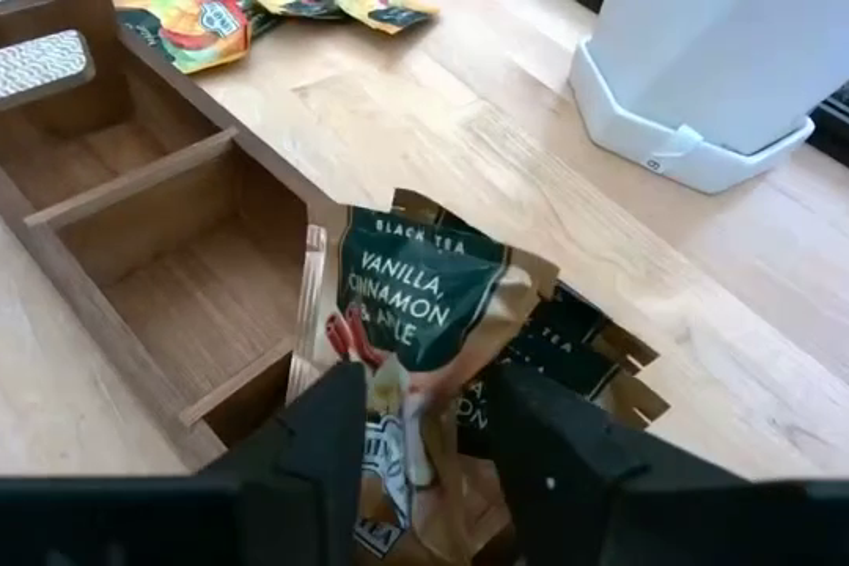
claw tip to the small packet @ <417, 291> distance: 18 mm
